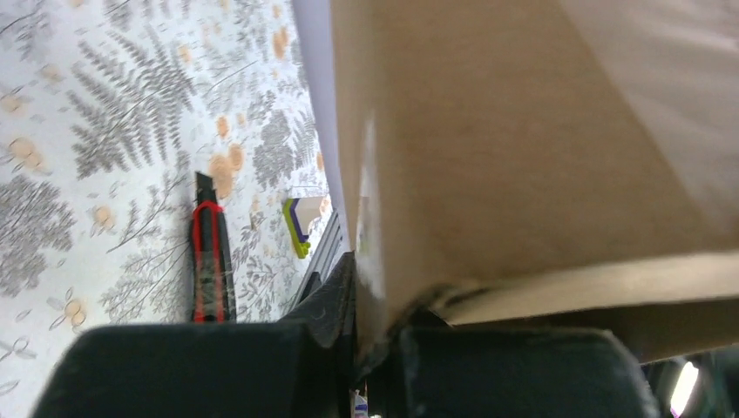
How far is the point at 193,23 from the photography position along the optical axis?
365 mm

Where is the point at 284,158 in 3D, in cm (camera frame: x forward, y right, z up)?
(57.5, -13.3, 8.4)

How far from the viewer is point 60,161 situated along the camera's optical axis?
224 millimetres

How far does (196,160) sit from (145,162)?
0.066 meters

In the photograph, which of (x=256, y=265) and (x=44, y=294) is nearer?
(x=44, y=294)

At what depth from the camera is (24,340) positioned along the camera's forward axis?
0.198 metres

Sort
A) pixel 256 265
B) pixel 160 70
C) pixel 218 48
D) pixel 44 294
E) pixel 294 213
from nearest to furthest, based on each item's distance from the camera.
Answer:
pixel 44 294, pixel 160 70, pixel 218 48, pixel 256 265, pixel 294 213

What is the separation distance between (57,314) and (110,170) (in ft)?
0.323

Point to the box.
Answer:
(523, 131)

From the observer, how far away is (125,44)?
0.915 feet

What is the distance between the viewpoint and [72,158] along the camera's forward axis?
23.2cm

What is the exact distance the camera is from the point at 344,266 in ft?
0.392

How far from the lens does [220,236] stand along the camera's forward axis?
1.090 feet

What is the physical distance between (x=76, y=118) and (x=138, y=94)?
6.2cm

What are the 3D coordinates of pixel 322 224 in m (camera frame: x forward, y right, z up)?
(0.740, -0.095, -0.022)

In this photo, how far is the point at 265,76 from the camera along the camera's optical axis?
52.2cm

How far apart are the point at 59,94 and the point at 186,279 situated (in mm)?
171

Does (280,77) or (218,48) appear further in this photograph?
(280,77)
